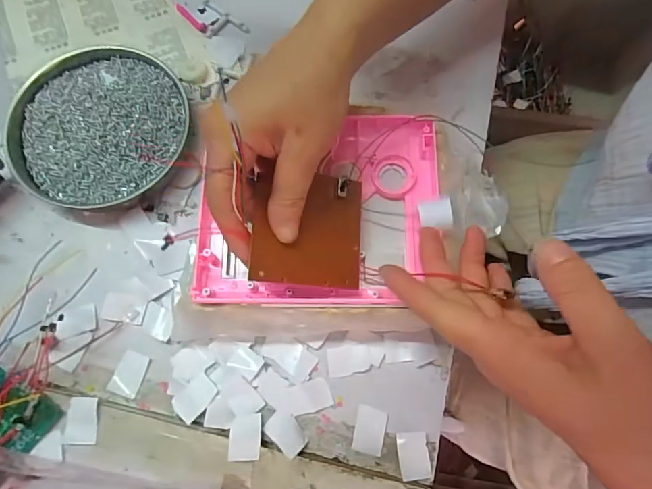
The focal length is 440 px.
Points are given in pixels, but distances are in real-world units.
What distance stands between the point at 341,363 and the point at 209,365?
92mm

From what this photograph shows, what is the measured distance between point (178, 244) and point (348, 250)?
0.14m

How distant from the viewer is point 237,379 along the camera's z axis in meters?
0.30

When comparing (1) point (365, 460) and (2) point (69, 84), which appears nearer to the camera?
(1) point (365, 460)

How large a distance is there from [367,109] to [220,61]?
148mm

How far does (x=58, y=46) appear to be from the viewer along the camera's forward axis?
1.240ft

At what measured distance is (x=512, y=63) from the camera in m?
0.78

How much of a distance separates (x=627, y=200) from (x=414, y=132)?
0.451 ft

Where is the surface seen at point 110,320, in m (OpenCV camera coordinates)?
(-0.156, 0.055, 0.314)

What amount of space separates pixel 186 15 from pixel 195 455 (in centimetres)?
35.6

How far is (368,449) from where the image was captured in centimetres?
29.3

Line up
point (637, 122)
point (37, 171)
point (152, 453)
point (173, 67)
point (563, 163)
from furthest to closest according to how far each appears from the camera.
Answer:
1. point (563, 163)
2. point (173, 67)
3. point (37, 171)
4. point (152, 453)
5. point (637, 122)

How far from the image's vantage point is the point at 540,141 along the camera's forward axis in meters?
0.45

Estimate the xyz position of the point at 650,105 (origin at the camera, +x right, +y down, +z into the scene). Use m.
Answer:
(0.181, -0.078, 0.242)

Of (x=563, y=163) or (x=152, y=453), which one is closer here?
(x=152, y=453)

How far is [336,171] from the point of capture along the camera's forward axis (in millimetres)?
314

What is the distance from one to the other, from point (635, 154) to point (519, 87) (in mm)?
597

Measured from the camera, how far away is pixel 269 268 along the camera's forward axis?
0.26 m

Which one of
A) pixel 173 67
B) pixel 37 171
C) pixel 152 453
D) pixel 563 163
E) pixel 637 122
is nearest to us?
pixel 637 122

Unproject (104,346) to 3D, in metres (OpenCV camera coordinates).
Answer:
(-0.158, 0.072, 0.310)

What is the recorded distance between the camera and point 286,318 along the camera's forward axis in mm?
292

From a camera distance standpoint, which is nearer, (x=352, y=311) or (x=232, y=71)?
(x=352, y=311)

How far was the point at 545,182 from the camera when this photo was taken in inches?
16.01
